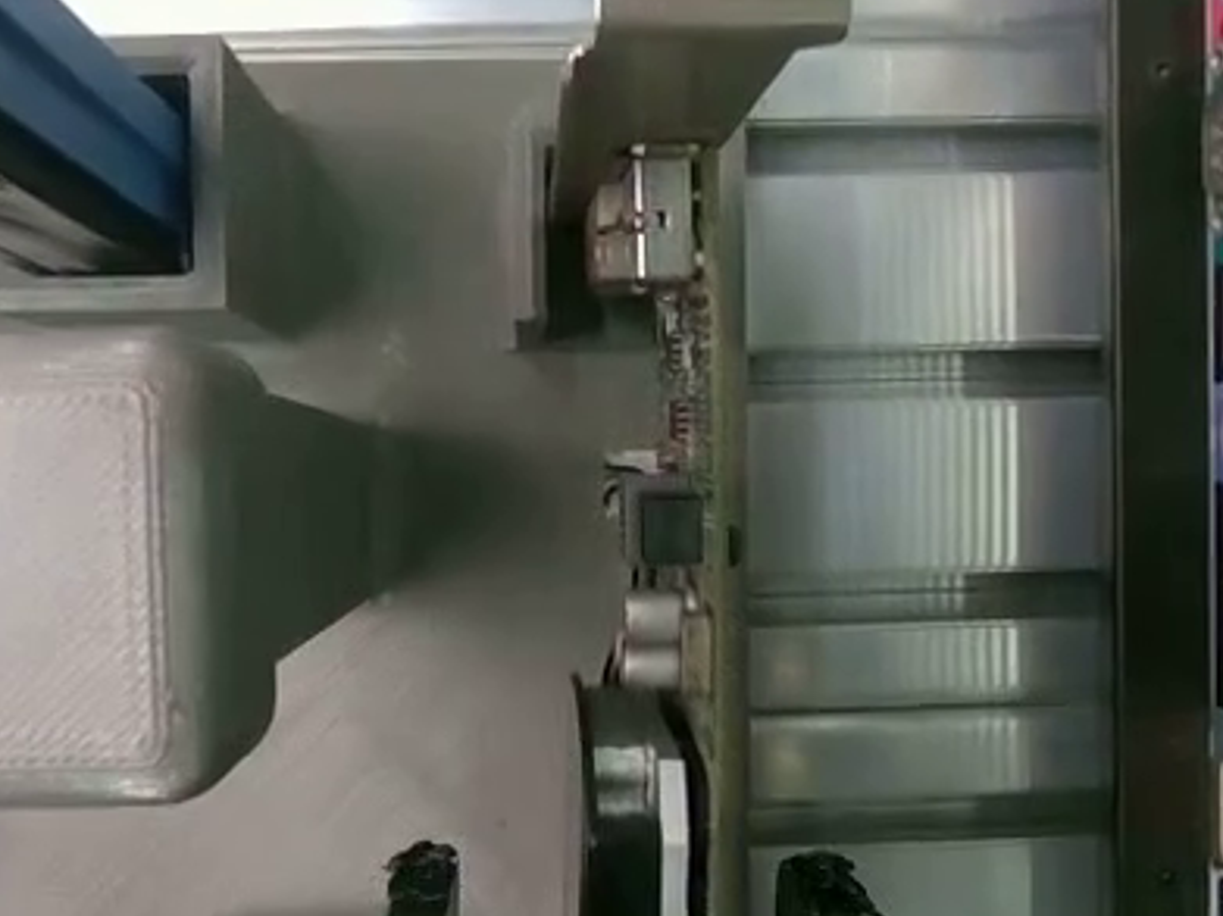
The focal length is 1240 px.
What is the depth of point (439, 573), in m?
0.211
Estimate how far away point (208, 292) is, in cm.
17.0
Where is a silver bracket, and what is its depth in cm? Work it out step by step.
Location: (705, 14)
Edge pixels: (594, 32), (822, 43)
Size in the image = sqrt((822 - 594)^2 + (43 - 32)^2) = 228 px
True size: about 1.8 cm
Depth = focal length * true size / size in the image = 1240 * 1.8 / 228 = 9.8 cm
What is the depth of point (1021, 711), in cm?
22.0
